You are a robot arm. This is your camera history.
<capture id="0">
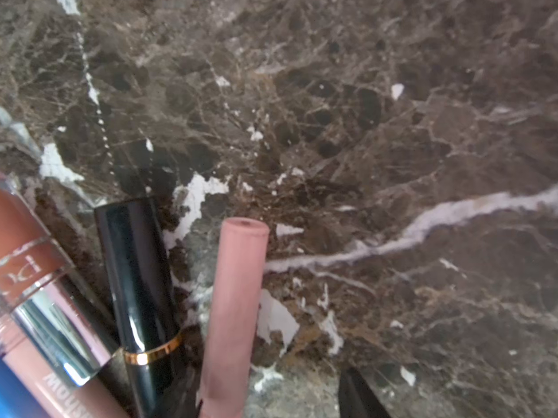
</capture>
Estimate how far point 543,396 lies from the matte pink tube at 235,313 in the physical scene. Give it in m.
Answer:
0.122 m
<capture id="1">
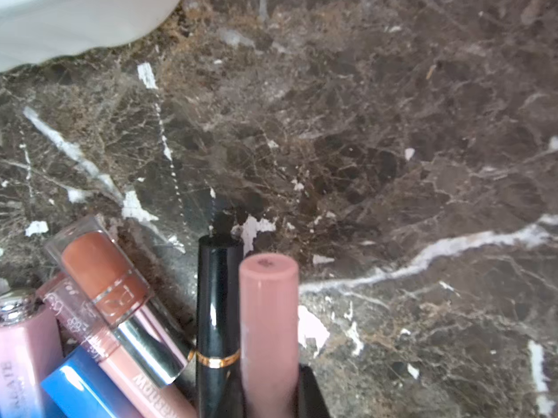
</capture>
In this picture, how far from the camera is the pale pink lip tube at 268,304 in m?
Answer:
0.079 m
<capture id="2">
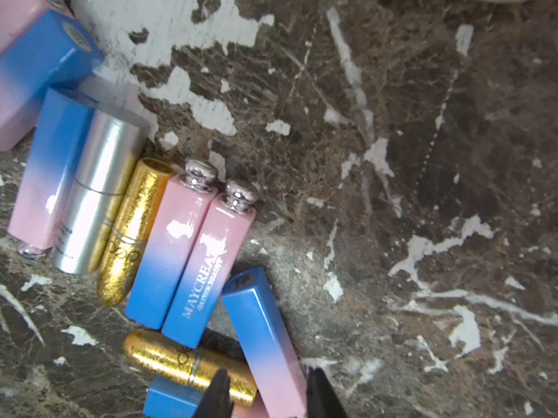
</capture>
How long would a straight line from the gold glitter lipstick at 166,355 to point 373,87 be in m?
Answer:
0.160 m
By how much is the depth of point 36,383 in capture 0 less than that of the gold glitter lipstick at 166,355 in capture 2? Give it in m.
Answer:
0.050 m
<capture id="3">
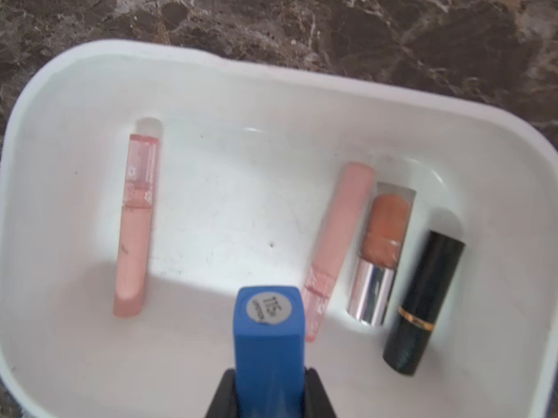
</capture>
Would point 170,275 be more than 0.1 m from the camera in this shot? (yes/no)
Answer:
Yes
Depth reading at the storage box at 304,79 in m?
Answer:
0.118 m
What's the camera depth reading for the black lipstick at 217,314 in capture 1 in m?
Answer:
0.129 m
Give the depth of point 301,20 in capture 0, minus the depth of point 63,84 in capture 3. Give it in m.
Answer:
-0.025 m
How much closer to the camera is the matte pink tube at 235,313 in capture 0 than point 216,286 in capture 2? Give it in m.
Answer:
0.040 m
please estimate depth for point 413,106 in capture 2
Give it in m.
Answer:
0.134 m
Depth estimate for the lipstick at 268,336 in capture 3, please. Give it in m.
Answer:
0.076 m
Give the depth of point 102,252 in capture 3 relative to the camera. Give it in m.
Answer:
0.191 m
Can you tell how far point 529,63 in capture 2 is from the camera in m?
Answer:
0.128 m
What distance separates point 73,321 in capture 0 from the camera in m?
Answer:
0.102 m
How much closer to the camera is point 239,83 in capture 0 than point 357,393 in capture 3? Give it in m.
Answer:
0.079 m
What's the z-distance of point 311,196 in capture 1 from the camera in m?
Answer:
0.139 m
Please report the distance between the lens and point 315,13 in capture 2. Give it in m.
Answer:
0.125 m
